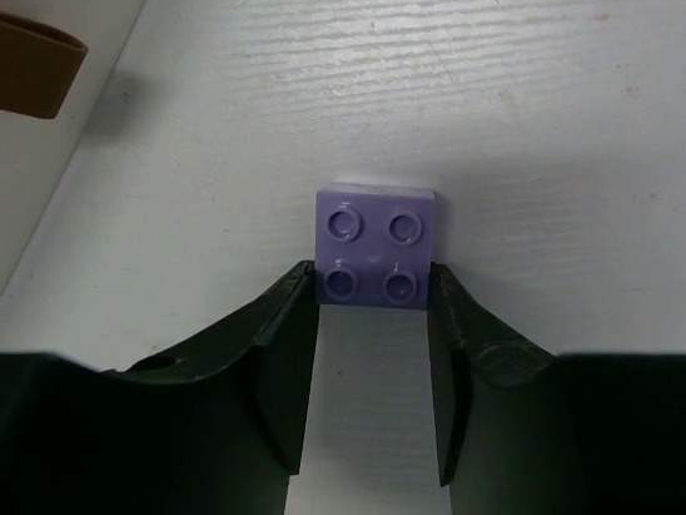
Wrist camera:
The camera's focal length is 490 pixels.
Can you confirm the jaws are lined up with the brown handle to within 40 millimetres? No.
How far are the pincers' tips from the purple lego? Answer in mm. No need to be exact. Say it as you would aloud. Nineteen millimetres.
